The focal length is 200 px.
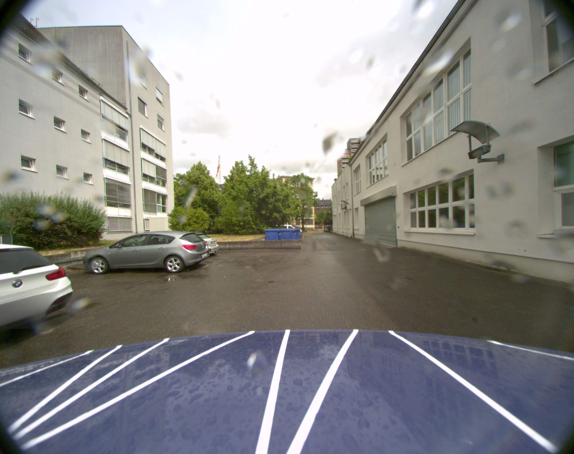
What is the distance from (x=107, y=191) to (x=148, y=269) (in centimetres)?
1402

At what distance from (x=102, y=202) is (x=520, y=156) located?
23.0m

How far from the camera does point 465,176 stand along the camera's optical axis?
22.9 ft

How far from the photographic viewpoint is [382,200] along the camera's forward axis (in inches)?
561

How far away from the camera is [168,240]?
23.4 ft

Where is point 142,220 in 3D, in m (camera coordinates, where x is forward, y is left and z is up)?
(20.19, 14.56, 0.93)

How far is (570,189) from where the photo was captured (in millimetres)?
4695

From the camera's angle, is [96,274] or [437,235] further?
[437,235]

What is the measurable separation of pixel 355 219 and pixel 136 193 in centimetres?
2247

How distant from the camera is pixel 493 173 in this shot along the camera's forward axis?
19.3 ft

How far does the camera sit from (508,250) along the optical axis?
551 centimetres

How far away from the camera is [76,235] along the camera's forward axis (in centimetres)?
920

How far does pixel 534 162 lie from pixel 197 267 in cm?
1091

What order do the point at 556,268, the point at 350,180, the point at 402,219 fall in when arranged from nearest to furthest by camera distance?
1. the point at 556,268
2. the point at 402,219
3. the point at 350,180

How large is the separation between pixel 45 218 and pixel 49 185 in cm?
647

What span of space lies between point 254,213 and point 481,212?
17.3 metres

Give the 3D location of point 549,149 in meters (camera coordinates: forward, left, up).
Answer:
(4.52, -5.87, 1.78)

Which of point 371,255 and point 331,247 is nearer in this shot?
point 371,255

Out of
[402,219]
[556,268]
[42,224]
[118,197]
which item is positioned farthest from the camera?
[118,197]

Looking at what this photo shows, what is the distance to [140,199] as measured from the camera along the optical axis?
1990 centimetres

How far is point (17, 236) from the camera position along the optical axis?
7.73m

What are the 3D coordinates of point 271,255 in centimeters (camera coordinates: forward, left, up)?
(1148, 96, -147)

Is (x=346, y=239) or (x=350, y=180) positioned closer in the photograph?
(x=346, y=239)
